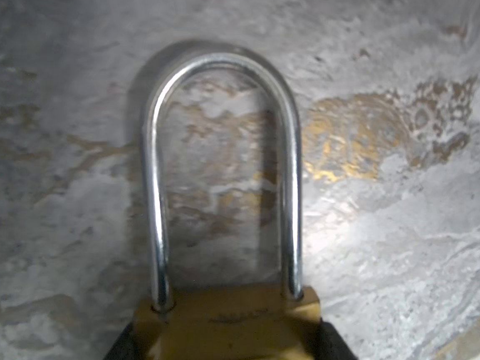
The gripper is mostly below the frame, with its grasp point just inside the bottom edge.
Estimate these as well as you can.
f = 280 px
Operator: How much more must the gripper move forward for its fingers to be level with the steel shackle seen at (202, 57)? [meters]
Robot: Still 0.028 m.
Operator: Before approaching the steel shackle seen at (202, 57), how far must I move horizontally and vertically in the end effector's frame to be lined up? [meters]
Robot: Go 0.008 m left and 0.081 m up.
